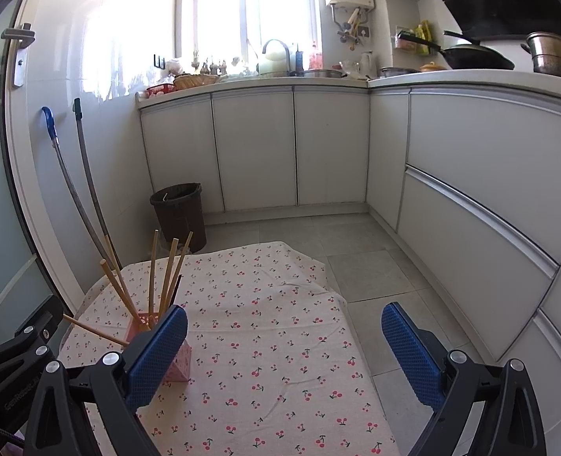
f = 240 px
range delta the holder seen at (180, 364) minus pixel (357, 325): -0.40 m
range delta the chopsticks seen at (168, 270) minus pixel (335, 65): -1.07 m
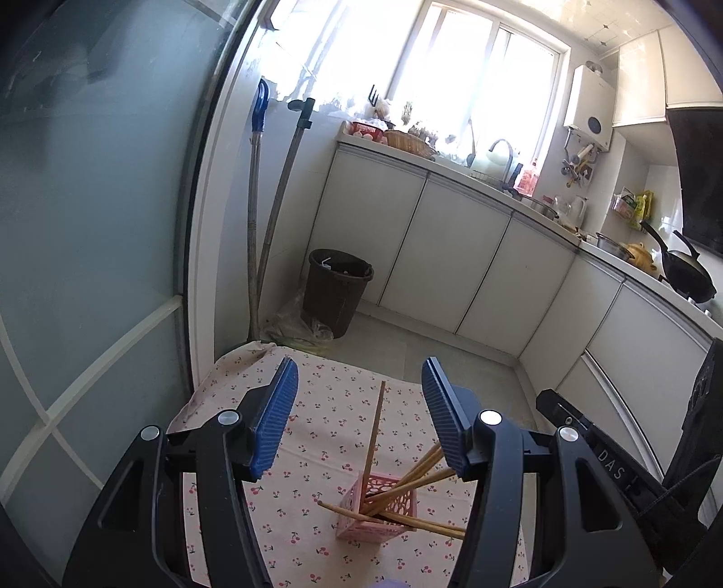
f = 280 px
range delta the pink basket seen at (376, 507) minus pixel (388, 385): -0.31 m
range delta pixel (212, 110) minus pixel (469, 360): -1.07 m
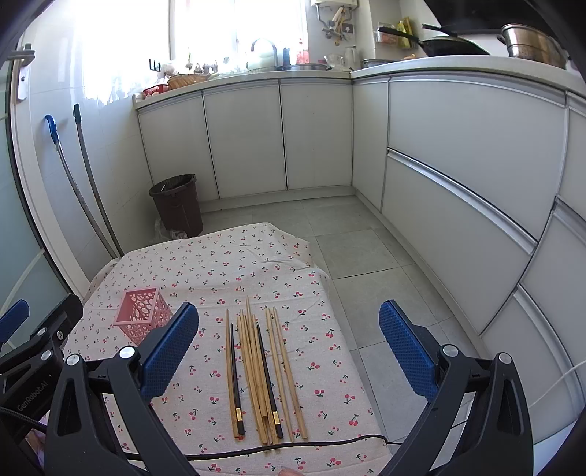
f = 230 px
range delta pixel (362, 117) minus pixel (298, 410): 0.76 m
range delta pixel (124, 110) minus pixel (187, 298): 0.35 m
